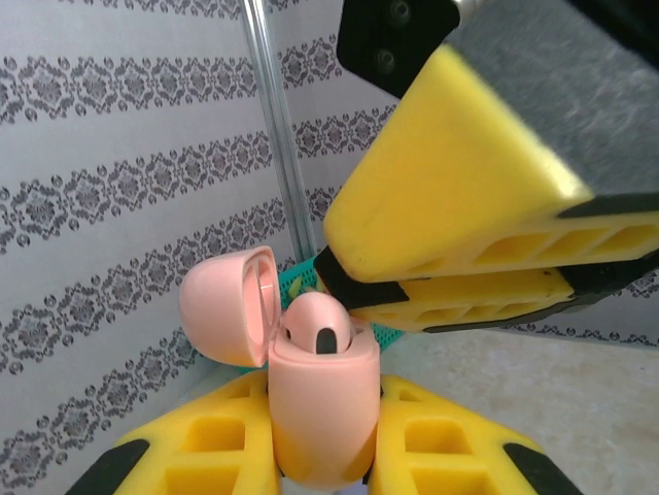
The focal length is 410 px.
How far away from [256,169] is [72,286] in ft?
1.29

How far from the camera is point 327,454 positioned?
0.07 meters

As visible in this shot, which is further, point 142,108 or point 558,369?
point 142,108

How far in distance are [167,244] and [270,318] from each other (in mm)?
586

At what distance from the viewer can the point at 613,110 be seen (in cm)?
6.3

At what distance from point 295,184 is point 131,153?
0.34m

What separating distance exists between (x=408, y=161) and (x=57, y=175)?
1.810 feet

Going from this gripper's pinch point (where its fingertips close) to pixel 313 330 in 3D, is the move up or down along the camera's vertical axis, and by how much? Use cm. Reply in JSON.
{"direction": "up", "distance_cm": 2.1}

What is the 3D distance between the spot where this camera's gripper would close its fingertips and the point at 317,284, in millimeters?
683

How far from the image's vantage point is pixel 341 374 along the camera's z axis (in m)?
0.07

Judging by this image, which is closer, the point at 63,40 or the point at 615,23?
the point at 615,23

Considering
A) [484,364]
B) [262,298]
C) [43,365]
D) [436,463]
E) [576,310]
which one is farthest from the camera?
[484,364]

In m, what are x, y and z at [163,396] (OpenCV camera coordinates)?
(-0.246, 0.224, 0.620)

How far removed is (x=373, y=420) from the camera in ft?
0.23

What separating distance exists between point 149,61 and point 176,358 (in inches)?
17.90

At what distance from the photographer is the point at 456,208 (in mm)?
64

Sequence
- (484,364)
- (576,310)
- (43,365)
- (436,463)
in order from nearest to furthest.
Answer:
(436,463)
(576,310)
(43,365)
(484,364)

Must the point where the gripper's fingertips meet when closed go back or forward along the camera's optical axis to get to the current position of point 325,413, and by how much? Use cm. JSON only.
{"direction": "back", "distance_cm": 2.6}

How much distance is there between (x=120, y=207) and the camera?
0.56m

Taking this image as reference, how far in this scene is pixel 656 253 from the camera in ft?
0.32

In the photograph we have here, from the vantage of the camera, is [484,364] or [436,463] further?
[484,364]

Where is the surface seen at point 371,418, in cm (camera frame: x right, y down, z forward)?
(0.9, 2.9, 7.1)

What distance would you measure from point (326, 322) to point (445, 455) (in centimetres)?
2.8

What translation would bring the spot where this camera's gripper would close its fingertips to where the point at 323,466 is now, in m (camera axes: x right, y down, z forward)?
(-0.001, 0.001, -0.027)

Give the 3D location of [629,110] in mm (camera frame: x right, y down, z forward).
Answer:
(49, -22, 63)

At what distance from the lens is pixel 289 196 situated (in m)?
0.85

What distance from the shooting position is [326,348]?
0.07 metres
